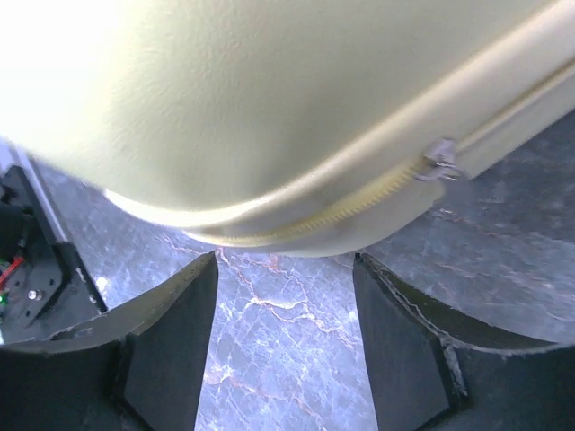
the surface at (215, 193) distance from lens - 10.2 centimeters
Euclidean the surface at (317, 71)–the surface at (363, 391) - 18.8 centimeters
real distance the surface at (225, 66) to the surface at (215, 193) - 3.7 centimeters
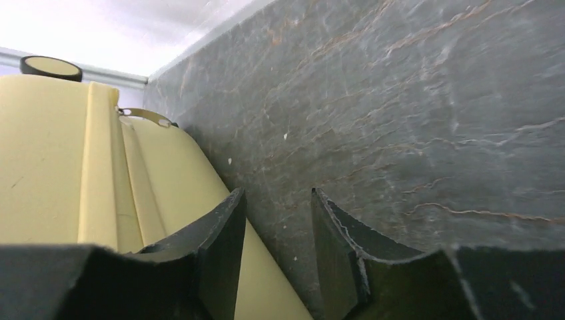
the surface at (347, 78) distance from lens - 18.8 centimeters
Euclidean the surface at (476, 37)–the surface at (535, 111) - 4.2 centimeters
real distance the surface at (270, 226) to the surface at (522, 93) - 19.0 centimeters
